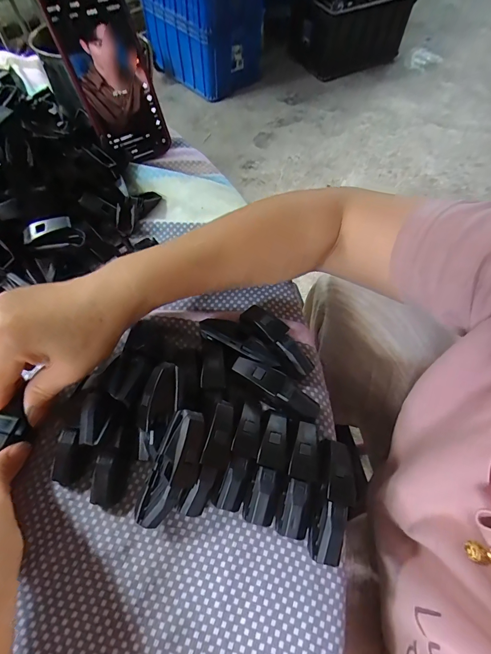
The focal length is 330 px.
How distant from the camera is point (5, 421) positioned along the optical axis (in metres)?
0.225

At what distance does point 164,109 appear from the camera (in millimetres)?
2041

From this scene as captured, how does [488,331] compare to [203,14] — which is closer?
[488,331]

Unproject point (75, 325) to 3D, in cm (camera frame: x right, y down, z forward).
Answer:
(-10.4, -0.1, 20.6)

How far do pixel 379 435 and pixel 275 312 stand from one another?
0.265 m

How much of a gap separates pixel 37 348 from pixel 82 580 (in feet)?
0.467

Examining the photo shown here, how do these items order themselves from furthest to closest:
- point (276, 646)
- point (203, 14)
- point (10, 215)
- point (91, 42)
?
point (203, 14)
point (91, 42)
point (10, 215)
point (276, 646)

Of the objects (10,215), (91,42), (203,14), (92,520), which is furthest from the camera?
(203,14)

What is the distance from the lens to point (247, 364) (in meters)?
0.249

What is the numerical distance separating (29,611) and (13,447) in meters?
0.093

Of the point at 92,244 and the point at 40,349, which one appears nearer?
the point at 40,349

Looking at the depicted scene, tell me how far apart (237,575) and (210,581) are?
0.055 feet

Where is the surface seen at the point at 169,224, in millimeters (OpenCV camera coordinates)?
(-78, -105, 342)

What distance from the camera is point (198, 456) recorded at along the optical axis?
20.5cm

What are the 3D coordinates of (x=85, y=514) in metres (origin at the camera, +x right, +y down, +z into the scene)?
(-0.104, 0.123, 0.219)

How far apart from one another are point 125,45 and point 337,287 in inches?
13.03

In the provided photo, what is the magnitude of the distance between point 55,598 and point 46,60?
47.4 centimetres

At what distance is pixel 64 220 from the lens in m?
0.297

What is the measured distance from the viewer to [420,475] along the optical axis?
241 mm

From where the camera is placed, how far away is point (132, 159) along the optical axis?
1.256 feet

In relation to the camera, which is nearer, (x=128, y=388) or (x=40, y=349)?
(x=40, y=349)

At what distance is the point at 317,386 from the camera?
266 millimetres

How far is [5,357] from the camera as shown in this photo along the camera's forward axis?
19.5cm
